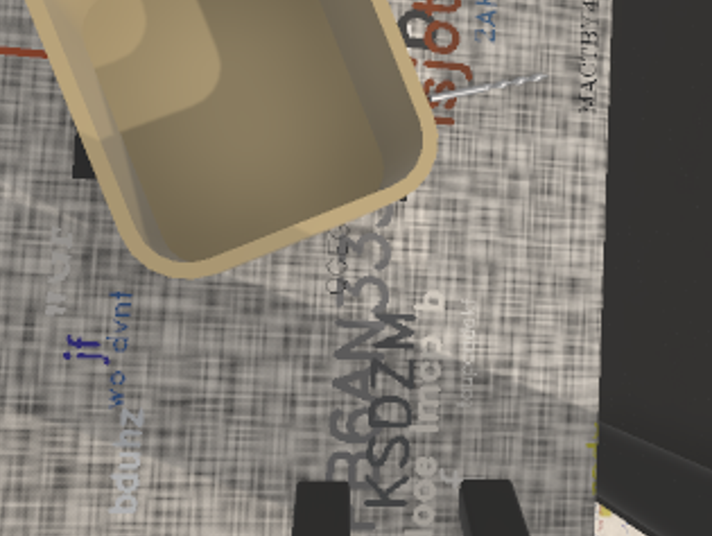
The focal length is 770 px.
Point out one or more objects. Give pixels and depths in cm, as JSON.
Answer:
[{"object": "bin", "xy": [224, 53], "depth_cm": 28.9}]

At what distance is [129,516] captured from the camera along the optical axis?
28.8 centimetres

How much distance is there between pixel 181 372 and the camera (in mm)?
290

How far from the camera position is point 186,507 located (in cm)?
29.1

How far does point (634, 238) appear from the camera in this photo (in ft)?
3.32

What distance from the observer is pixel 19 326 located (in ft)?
0.93

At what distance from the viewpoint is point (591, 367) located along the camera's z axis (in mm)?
312
